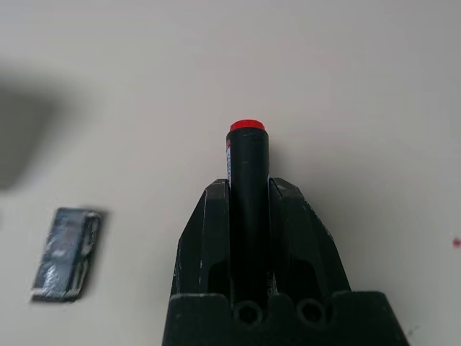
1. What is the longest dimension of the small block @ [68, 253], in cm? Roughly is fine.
roughly 4 centimeters
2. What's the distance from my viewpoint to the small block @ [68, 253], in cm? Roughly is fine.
roughly 13 centimeters
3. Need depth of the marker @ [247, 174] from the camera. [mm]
roughly 116 millimeters
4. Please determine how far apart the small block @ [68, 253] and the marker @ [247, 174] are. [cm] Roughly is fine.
roughly 9 centimeters
